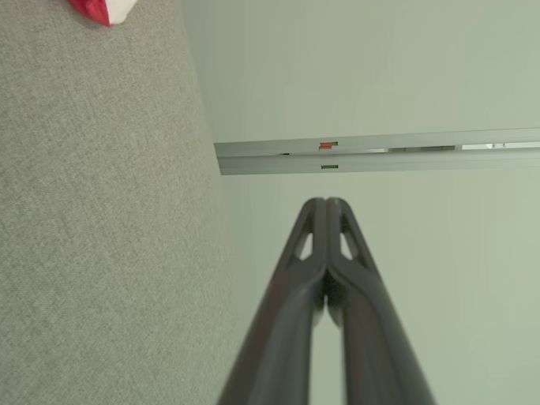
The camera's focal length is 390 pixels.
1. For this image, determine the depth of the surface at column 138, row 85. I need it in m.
0.282 m
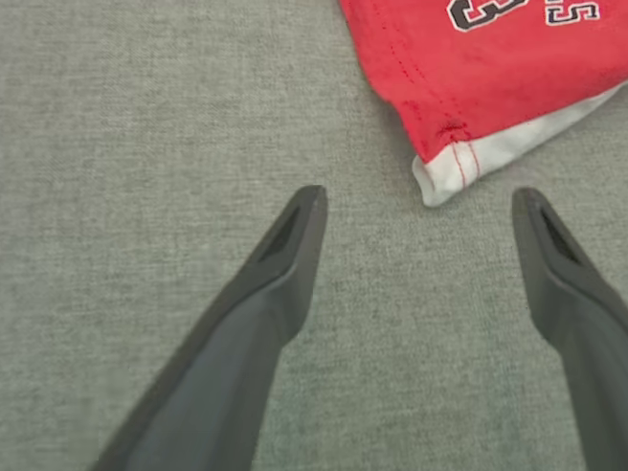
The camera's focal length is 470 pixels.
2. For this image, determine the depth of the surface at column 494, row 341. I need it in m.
0.129 m
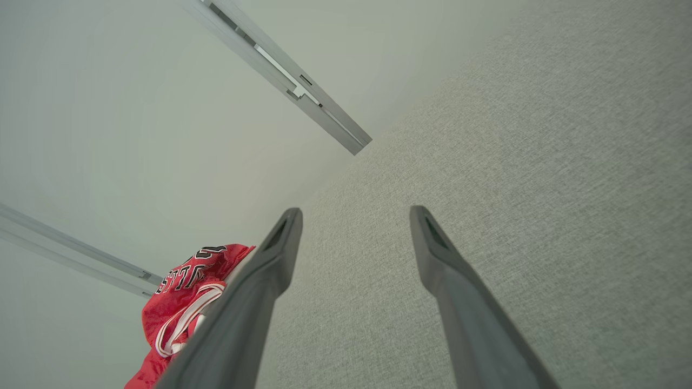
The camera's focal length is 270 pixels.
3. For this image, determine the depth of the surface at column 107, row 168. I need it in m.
0.793 m
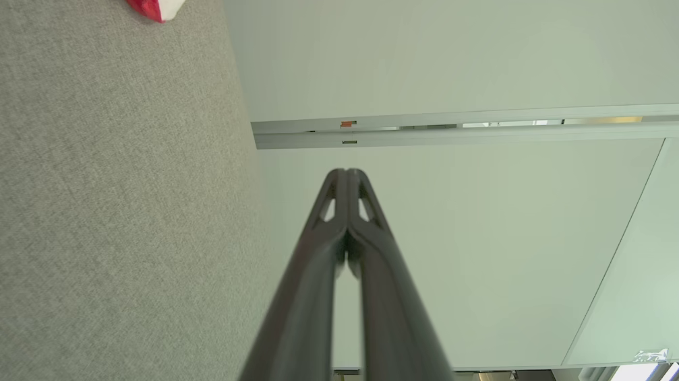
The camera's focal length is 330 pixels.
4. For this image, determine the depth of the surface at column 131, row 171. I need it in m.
0.204 m
